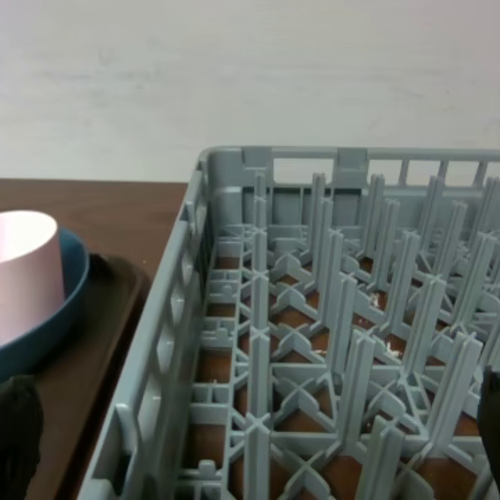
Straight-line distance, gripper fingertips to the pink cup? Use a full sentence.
The straight-line distance between the gripper tips and the pink cup is 0.262 metres.

